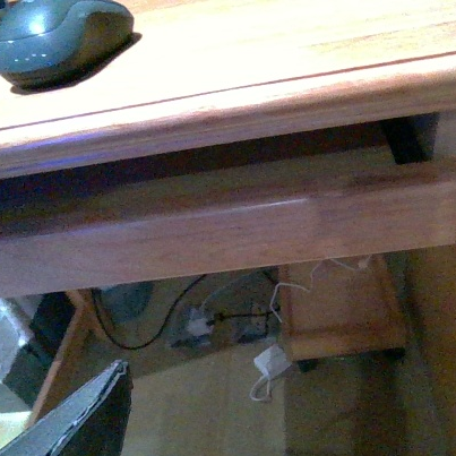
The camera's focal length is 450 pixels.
Operator: What up/down adjustment of the end effector, in its own frame, centers it on the mouse @ column 49, row 42?
Robot: You need 5.9 cm up.
Operator: Robot self-check: advance 50 cm in gripper direction; still short of the mouse @ column 49, row 42?
Robot: No
Operator: Would a move to the left bring the gripper in line with the mouse @ column 49, row 42?
Robot: Yes
